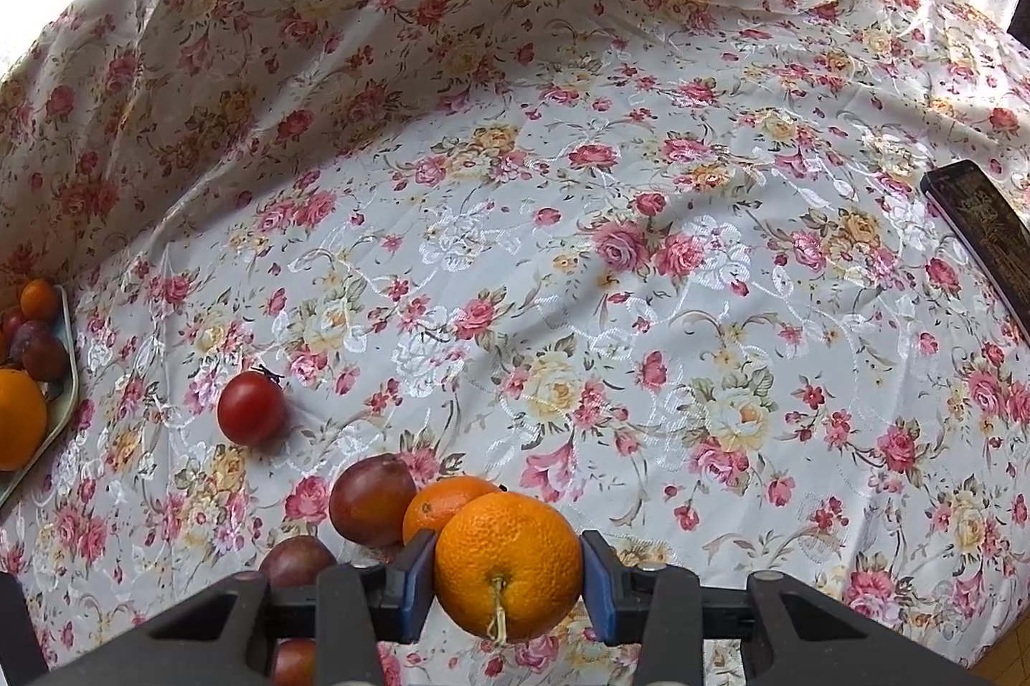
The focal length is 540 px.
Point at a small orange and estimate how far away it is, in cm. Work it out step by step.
Location: (508, 557)
Endpoints: (488, 636), (529, 496)
Size in pixels = √((529 - 488)² + (636 - 496)²) = 146 px
Physical size ≈ 3.4 cm
Depth = focal length × physical size / size in pixels = 540 × 3.4 / 146 = 12.6 cm
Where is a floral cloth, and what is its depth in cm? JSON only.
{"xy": [584, 224], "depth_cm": 25.4}
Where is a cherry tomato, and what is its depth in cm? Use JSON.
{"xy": [249, 408], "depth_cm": 22.2}
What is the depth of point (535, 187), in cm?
27.5
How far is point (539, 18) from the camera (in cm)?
29.5
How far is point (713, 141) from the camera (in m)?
0.273
